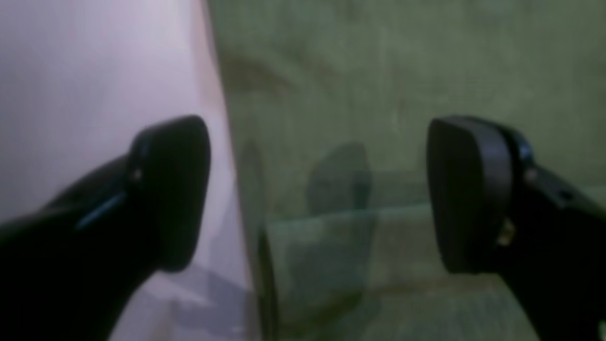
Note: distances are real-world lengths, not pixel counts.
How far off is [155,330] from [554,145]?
0.21 meters

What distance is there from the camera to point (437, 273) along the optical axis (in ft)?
0.58

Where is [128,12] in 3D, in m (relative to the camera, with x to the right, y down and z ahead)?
(-0.068, -0.062, 0.146)

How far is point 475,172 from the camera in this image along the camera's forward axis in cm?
7.4

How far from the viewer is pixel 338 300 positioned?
0.17 m

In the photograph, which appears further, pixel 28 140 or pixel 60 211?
pixel 28 140

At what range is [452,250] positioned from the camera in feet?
0.28

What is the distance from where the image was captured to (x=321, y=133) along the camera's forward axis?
160mm

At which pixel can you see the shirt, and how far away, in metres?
[496, 12], 0.157 metres

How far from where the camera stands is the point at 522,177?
7.1cm

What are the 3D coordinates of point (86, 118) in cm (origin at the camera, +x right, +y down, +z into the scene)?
(-8.7, -2.1, 15.2)

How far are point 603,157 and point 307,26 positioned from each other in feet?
0.52

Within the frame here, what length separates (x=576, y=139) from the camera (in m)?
0.17

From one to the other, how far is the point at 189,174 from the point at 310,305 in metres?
0.10

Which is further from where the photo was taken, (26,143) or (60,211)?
(26,143)

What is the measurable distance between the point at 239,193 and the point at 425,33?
10.8 cm

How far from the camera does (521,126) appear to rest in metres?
0.17
